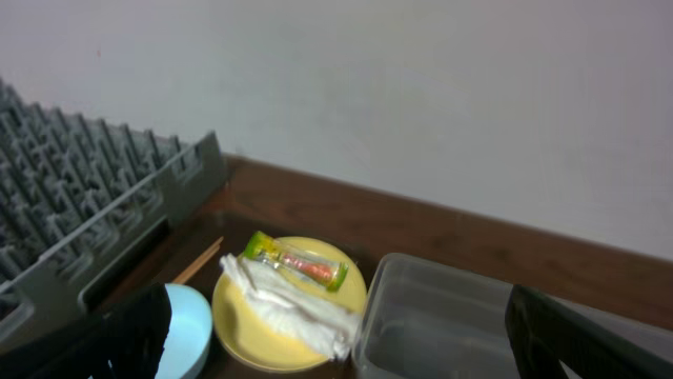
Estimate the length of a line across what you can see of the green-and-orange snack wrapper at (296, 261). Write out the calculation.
Physical size ≈ 13.6 cm
Opposite edges: (248, 244), (344, 279)
Size in the image = √((344 - 248)² + (279 - 244)²) = 102 px
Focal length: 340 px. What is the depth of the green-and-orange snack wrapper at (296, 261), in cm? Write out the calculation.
Distance from the camera = focal length · physical size / size in the image = 340 · 13.6 / 102 = 45.3 cm
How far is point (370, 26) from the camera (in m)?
0.471
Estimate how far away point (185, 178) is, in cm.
52.5
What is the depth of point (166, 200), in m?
0.494
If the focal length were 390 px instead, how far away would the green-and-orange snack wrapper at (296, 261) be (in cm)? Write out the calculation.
Distance from the camera = focal length · physical size / size in the image = 390 · 13.6 / 102 = 52.0 cm
